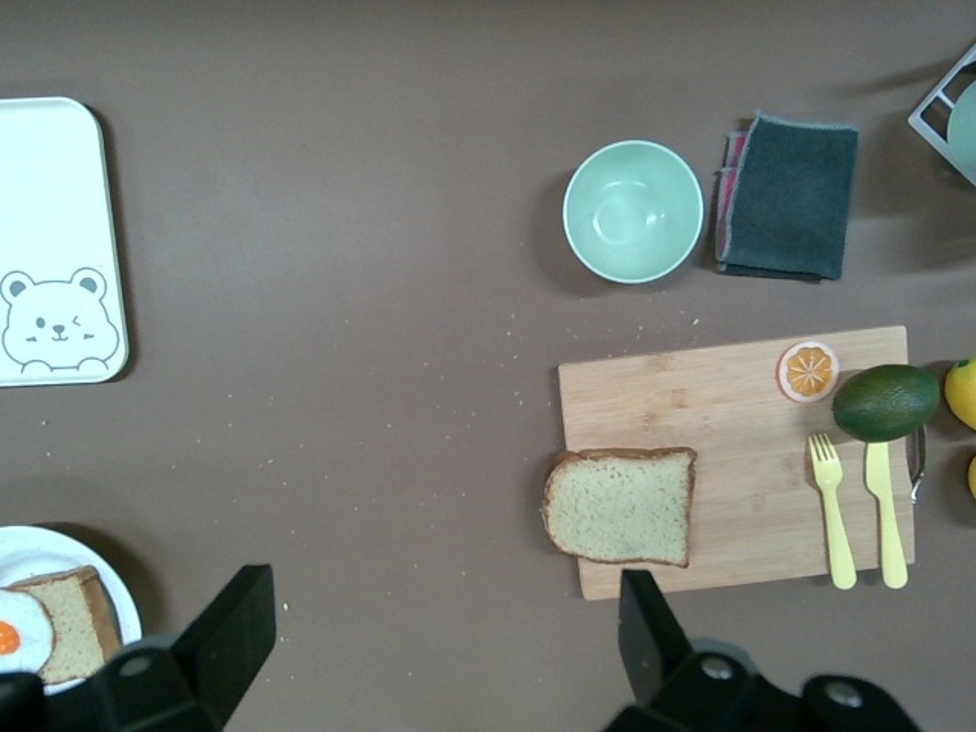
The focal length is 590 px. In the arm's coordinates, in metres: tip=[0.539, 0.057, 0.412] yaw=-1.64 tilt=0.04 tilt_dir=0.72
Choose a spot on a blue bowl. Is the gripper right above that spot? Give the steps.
Blue bowl: at (632, 205)
Going straight down, the gripper lands at: (489, 393)
Gap right in the picture ≈ 0.133 m
Gap up in the picture ≈ 0.174 m
Picture right, in the arm's axes = (cos(yaw), sin(yaw)) = (cos(-1.64), sin(-1.64)) = (-0.069, -0.998)
Picture up, in the arm's axes = (-sin(yaw), cos(yaw)) = (0.998, -0.069)
Move = gap right × picture right + gap up × picture up = 0.133 × (-0.069, -0.998) + 0.174 × (0.998, -0.069) = (0.164, -0.145) m
New position = tip + move = (0.539, 0.057) + (0.164, -0.145) = (0.703, -0.088) m
Length of the move = √(0.164² + (-0.145)²) = 0.219 m
Lined up (within 0.02 m)? 0.219 ≥ 0.02, so no
